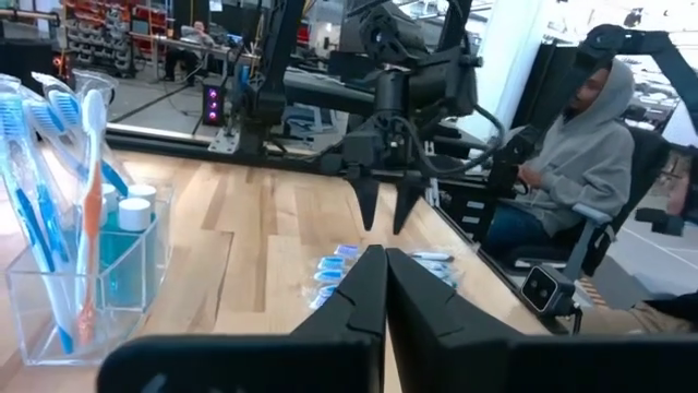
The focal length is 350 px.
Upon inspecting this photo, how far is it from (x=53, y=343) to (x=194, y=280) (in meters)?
0.123

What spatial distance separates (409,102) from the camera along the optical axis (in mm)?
444

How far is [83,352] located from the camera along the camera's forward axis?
266mm

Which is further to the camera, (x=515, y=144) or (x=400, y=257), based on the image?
(x=515, y=144)

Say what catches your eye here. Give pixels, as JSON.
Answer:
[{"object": "grey hoodie", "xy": [577, 164]}]

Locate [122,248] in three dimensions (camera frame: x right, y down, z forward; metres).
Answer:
(-0.199, 0.042, 0.304)

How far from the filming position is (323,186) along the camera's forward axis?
0.695m

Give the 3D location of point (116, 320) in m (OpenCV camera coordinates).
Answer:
(-0.189, 0.096, 0.279)

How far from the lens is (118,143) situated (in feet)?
2.200

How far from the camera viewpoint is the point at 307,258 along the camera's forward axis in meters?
0.453

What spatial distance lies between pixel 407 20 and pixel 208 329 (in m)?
0.406

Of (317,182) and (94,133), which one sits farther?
(317,182)

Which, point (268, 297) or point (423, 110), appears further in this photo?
point (423, 110)

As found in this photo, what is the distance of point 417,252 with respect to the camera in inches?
20.69

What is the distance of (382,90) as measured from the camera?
441 mm

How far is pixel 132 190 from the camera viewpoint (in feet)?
1.056

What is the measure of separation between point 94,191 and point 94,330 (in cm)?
10.5

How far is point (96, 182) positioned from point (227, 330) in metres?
0.163
